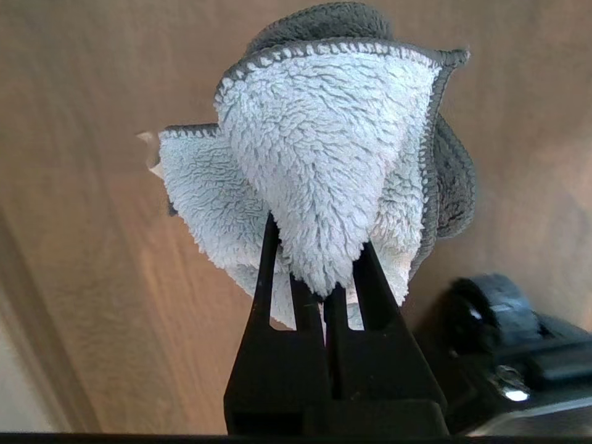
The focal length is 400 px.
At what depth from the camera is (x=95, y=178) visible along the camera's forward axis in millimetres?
455

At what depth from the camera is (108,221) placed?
484mm

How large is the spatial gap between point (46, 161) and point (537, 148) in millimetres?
614

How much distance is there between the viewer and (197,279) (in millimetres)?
550

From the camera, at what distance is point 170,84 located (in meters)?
0.43

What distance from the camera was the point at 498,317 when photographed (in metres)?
0.49

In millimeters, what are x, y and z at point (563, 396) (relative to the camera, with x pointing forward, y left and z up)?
(392, -258, -169)

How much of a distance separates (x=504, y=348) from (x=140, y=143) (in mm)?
470

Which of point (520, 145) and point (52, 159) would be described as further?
point (520, 145)

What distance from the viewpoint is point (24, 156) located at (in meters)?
0.43

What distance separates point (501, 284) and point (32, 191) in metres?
0.59

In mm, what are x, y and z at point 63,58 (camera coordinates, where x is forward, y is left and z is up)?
(393, 235, 165)

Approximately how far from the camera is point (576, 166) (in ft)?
1.89

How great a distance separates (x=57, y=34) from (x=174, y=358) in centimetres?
46.0

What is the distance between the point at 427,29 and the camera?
0.45 meters

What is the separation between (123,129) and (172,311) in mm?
265

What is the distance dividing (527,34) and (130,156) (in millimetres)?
481

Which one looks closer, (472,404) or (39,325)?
(472,404)

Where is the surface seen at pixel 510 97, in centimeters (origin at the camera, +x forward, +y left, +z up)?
(50.6, -26.5, 15.5)

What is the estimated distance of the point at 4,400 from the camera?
1.491 feet

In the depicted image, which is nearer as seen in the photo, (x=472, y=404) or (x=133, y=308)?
(x=472, y=404)
